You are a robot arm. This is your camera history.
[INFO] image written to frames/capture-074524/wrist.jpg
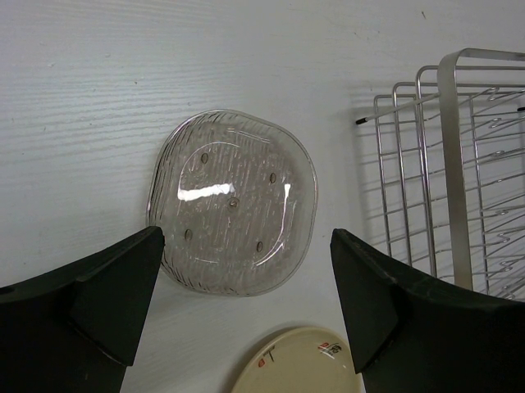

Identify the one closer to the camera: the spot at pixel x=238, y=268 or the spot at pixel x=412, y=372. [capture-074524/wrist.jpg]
The spot at pixel x=412, y=372 is closest.
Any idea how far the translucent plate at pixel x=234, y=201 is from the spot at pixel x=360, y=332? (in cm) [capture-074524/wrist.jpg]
Best guess: 18.1 cm.
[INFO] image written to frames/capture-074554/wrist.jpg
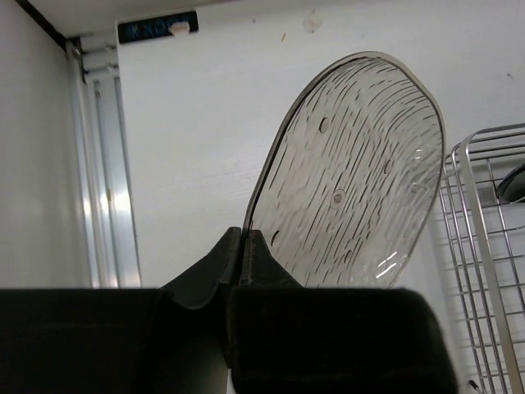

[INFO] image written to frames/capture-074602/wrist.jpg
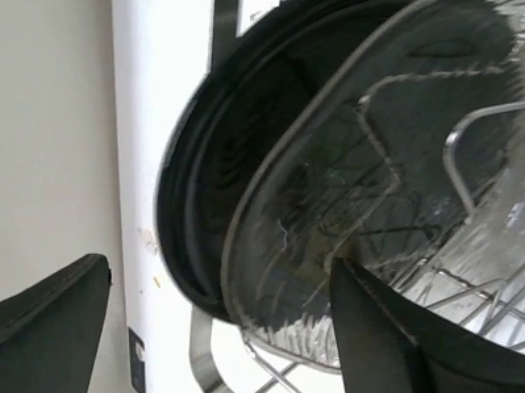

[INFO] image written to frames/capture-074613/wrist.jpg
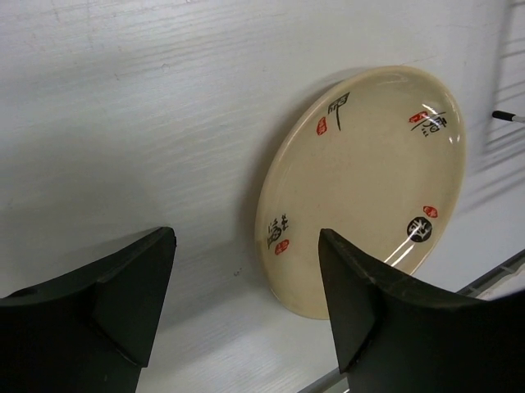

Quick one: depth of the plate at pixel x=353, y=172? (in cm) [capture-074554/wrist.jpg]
17.6 cm.
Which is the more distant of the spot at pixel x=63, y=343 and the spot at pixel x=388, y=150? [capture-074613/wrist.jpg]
The spot at pixel x=388, y=150 is the more distant one.
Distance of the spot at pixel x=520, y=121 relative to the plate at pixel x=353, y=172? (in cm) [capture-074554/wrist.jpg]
About 37.3 cm apart.
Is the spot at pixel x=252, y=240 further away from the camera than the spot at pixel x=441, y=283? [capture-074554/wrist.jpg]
no
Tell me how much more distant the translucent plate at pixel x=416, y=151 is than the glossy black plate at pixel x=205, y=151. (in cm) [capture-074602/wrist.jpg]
Something like 3.3 cm.
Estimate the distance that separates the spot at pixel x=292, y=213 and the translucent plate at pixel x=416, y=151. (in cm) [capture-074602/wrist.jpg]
Roughly 5.4 cm in a straight line.
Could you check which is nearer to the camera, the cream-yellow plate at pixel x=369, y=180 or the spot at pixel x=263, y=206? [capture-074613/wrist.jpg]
The spot at pixel x=263, y=206 is closer.
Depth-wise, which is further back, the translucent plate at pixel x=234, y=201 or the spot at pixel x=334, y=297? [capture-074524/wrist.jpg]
The spot at pixel x=334, y=297.
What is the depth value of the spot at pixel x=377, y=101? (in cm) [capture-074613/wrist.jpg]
Looks like 16.9 cm.
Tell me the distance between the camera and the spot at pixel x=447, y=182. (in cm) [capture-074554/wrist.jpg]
About 39.4 cm from the camera.
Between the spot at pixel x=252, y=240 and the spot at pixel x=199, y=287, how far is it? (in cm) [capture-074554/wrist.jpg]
approx 4.5 cm
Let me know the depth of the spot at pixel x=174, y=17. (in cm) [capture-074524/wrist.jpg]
Close to 25.0 cm.
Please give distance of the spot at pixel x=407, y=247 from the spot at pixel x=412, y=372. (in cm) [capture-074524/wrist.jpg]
roughly 32.7 cm
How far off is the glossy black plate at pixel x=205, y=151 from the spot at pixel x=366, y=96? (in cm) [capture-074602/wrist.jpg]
That's roughly 5.2 cm.
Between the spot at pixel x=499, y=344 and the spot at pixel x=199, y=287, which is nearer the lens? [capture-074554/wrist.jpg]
The spot at pixel x=199, y=287 is the nearer one.
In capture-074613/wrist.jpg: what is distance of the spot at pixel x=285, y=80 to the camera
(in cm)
I'd say 15.1 cm.
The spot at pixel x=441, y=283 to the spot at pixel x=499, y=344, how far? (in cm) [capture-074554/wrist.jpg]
About 9.2 cm, straight-line.
